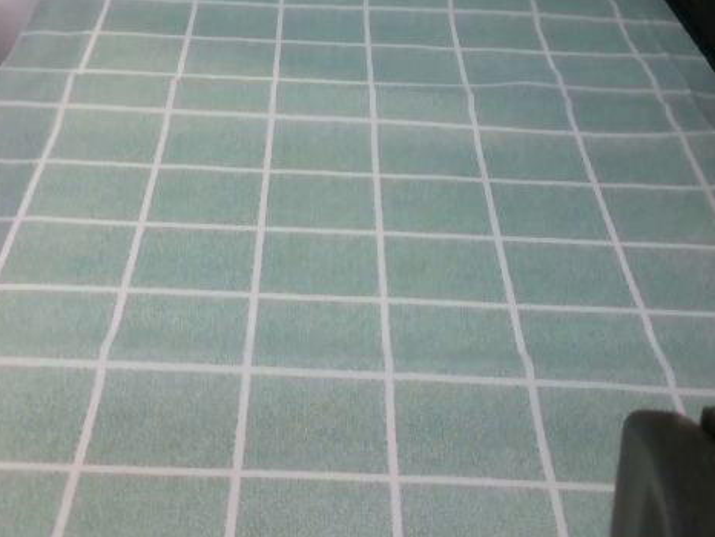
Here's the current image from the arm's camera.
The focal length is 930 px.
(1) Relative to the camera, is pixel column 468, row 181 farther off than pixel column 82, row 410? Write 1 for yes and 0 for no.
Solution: 1
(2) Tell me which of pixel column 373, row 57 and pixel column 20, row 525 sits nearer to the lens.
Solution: Pixel column 20, row 525
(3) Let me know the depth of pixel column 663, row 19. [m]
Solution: 0.576 m
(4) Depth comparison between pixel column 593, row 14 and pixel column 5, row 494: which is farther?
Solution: Pixel column 593, row 14
